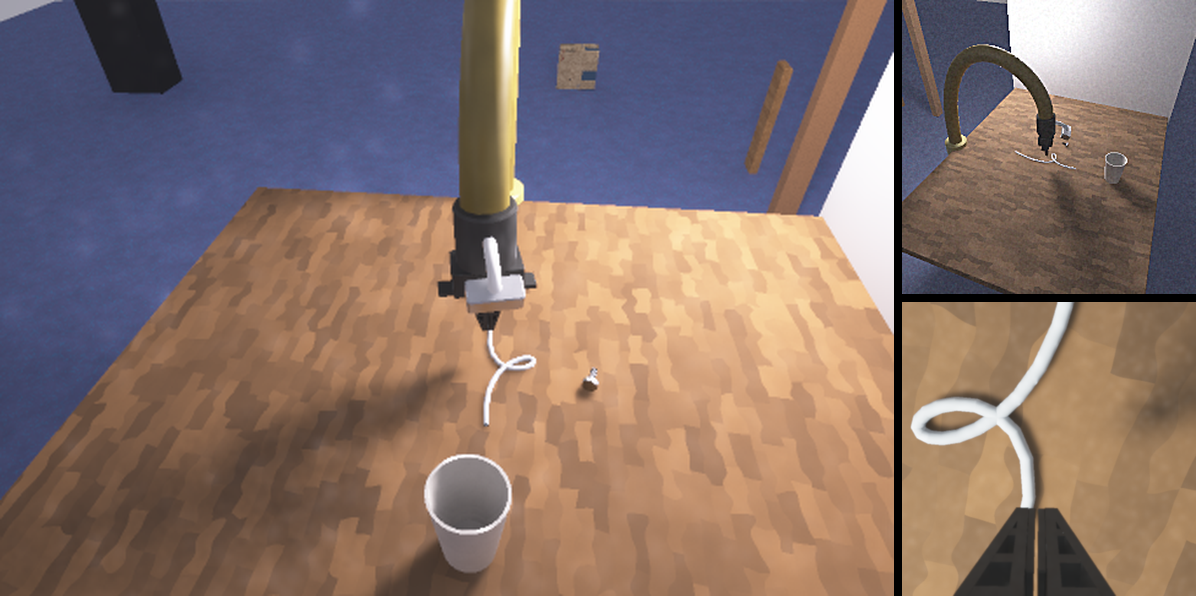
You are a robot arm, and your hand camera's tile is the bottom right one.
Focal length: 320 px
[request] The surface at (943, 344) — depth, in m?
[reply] Roughly 0.142 m from the viewpoint.
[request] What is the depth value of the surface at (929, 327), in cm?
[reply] Maybe 13.9 cm.
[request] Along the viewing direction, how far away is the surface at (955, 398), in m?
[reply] Roughly 0.145 m.
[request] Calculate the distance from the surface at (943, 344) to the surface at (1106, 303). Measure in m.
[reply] Estimated: 0.073 m.
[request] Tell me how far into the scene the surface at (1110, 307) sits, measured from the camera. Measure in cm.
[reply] The surface at (1110, 307) sits about 13.7 cm away.
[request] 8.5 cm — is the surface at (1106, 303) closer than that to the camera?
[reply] no
